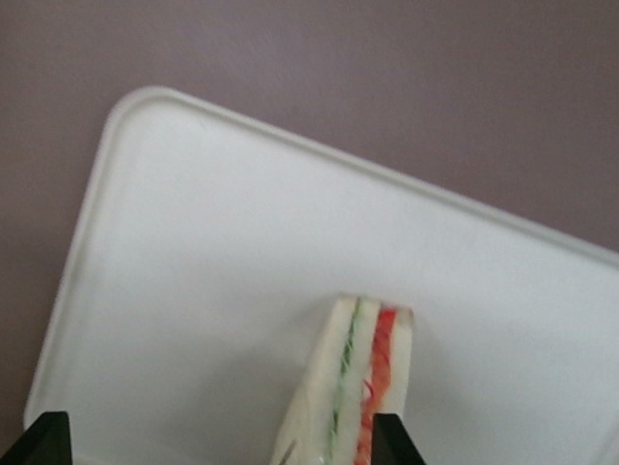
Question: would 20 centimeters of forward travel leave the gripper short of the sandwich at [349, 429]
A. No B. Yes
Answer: A. No

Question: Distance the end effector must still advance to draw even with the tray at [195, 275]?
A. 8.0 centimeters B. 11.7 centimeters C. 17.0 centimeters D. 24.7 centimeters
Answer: C. 17.0 centimeters

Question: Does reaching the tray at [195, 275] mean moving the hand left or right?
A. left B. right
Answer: A. left

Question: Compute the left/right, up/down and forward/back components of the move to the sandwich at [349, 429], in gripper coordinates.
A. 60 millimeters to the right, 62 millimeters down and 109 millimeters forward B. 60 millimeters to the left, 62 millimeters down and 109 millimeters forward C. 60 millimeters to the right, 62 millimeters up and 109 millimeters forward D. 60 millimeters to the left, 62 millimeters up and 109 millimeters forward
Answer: A. 60 millimeters to the right, 62 millimeters down and 109 millimeters forward

